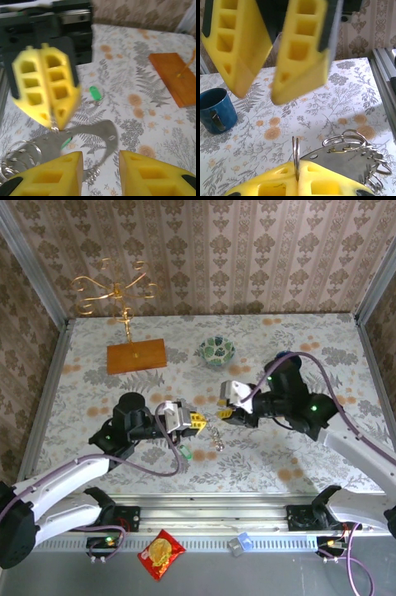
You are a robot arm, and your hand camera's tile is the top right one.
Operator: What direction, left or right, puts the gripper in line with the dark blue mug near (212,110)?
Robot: Left.
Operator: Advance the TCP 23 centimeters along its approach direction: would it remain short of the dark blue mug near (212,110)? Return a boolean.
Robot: True
